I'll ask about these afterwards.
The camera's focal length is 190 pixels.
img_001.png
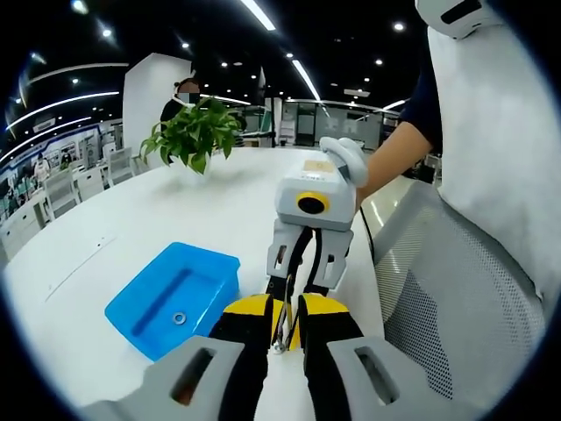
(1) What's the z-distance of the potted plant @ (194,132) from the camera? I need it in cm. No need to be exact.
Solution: 50 cm
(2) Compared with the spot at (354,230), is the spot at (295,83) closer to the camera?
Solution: no
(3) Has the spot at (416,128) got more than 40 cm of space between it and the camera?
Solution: no
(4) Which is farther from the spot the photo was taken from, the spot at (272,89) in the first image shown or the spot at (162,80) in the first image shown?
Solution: the spot at (272,89) in the first image shown
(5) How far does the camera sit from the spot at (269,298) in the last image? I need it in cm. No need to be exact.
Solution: 10 cm
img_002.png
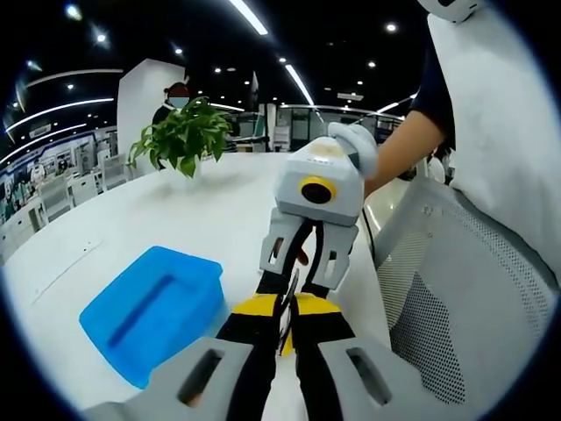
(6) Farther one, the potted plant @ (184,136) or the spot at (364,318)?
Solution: the potted plant @ (184,136)
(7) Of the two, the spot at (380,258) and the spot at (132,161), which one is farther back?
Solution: the spot at (132,161)
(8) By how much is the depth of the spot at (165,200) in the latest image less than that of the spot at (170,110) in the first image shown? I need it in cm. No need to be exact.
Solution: 61 cm
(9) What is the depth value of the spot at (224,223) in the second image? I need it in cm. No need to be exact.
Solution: 40 cm
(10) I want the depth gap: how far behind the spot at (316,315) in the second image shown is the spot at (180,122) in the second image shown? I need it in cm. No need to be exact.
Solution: 43 cm
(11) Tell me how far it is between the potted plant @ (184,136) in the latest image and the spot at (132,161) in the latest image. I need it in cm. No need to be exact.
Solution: 22 cm
